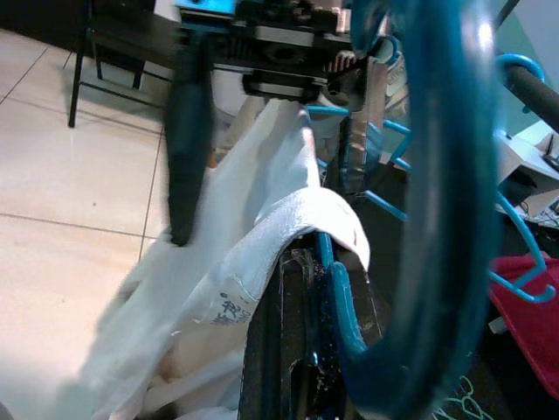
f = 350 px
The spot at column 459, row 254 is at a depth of 5.6 cm.
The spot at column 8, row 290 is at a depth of 81.9 cm.
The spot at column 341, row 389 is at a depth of 6.2 cm.
